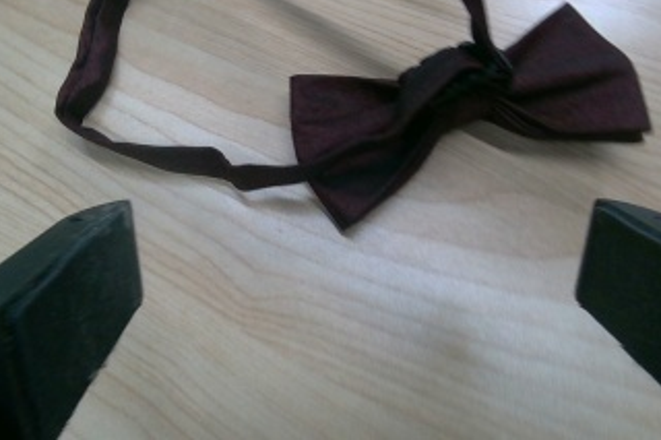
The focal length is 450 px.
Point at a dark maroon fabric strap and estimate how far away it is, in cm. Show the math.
Location: (554, 89)
Endpoints: (63, 86), (637, 86)
Size in the image = 637 - 63 = 574 px
Real size ~ 20.3 cm
Depth = focal length * real size / size in the image = 450 * 20.3 / 574 = 15.9 cm
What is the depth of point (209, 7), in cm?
19.2
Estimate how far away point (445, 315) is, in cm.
14.3
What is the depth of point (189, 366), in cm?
14.0
